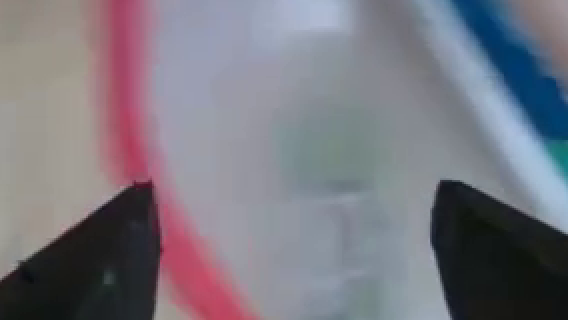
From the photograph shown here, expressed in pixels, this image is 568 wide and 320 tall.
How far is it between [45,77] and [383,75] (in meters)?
0.158

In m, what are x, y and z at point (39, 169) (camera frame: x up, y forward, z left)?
(-0.004, 0.286, 0.111)

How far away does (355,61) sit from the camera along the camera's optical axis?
307 millimetres

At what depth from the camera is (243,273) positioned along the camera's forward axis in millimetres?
295

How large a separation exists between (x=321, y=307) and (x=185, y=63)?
0.418 ft

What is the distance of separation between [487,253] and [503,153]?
23.9 centimetres

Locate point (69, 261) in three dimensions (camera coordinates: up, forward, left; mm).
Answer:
(-11, 73, 25)

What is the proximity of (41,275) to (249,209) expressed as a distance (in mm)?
227

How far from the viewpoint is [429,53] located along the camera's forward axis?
12.28 inches

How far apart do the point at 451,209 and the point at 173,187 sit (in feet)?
0.687

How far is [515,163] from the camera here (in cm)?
31.3

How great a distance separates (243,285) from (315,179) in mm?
58

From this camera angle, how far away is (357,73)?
0.306 m

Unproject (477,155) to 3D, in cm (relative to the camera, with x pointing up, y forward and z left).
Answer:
(0.3, 31.1, -9.0)

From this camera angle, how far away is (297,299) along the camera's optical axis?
0.975ft

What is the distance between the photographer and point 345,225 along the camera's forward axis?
11.89 inches

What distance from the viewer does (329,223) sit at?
301 millimetres

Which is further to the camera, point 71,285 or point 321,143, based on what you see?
point 321,143

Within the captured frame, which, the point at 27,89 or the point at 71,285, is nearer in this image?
the point at 71,285

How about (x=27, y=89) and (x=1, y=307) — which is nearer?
(x=1, y=307)

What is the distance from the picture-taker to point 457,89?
0.312m
